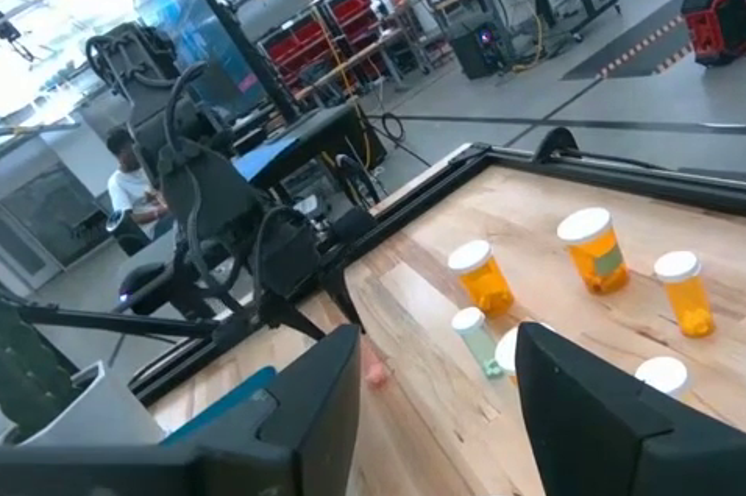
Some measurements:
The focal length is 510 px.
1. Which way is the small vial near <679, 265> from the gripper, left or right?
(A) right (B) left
(A) right
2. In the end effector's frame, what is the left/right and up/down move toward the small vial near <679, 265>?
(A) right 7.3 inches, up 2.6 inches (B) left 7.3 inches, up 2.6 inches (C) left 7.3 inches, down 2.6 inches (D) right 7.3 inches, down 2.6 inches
(D) right 7.3 inches, down 2.6 inches
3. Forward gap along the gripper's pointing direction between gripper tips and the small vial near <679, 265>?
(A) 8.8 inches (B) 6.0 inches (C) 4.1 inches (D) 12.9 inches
(A) 8.8 inches
